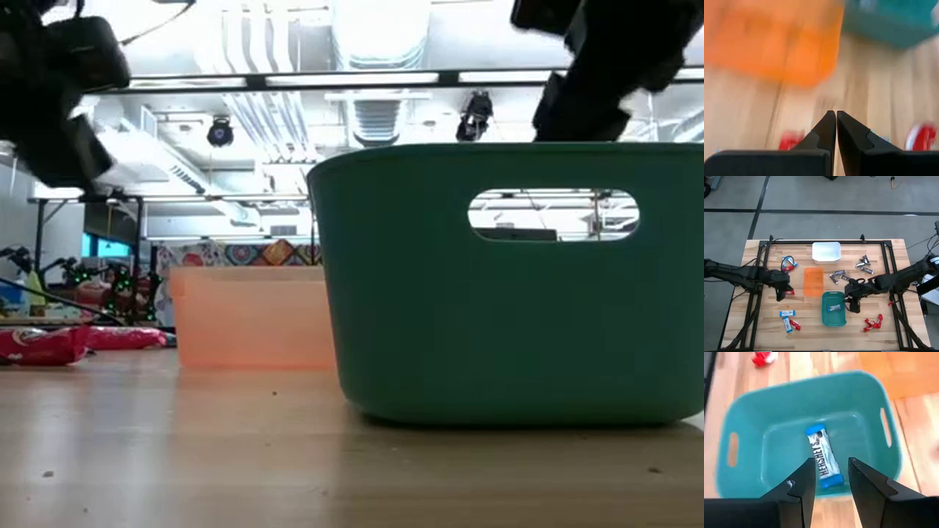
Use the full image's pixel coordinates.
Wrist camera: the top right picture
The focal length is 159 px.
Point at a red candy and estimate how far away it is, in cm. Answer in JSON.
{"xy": [921, 136], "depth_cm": 24.9}
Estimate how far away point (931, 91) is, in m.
0.30
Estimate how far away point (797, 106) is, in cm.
22.8
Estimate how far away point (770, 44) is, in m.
0.24
